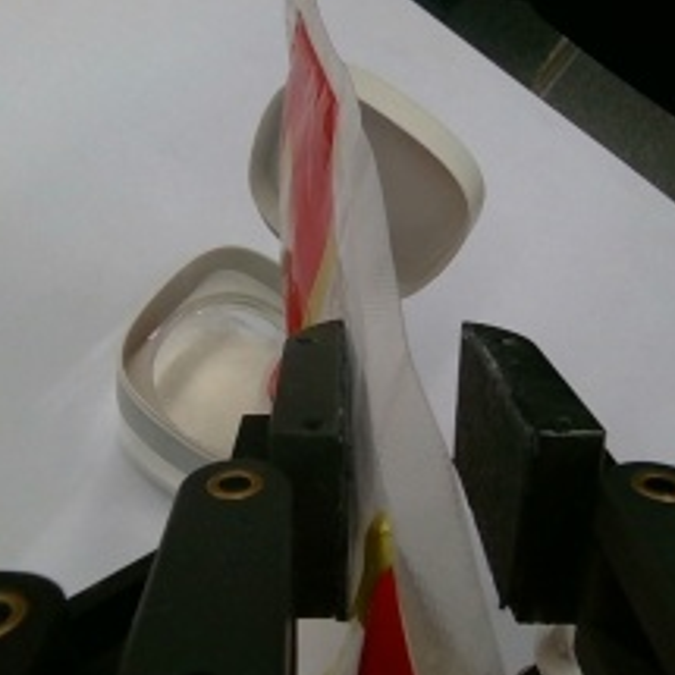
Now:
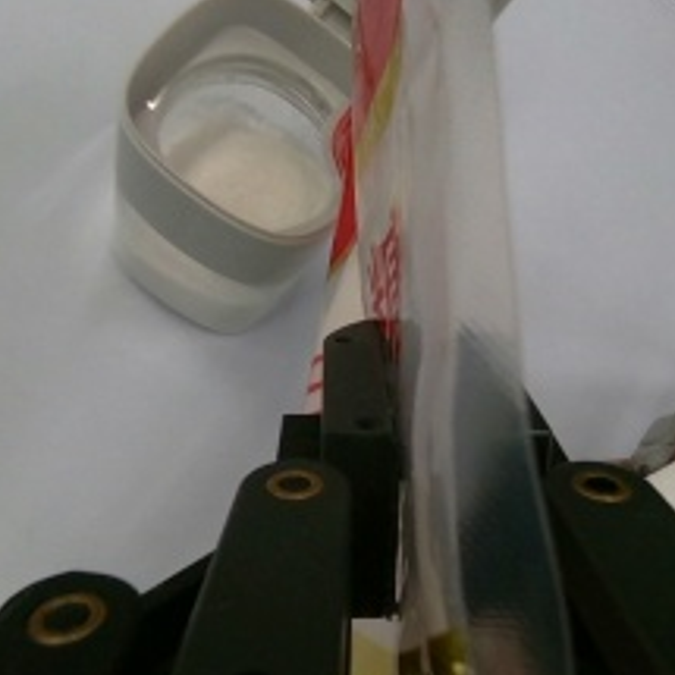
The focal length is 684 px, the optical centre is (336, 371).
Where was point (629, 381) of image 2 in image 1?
hidden
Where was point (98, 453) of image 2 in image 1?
hidden
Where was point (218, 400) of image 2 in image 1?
hidden
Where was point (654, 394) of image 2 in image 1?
hidden
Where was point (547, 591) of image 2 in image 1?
on the gripper
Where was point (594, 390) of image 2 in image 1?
hidden
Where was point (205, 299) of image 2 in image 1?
hidden
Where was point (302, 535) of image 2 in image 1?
on the gripper
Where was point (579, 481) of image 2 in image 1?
on the gripper
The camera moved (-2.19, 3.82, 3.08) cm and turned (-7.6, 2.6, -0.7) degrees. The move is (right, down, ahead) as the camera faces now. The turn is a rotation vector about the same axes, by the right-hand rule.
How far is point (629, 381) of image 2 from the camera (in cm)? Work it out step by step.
Match in image 1: hidden, so can't triangulate
Depth ~ 34.5 cm
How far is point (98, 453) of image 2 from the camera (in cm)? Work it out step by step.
Match in image 1: hidden, so can't triangulate
Depth ~ 26.0 cm
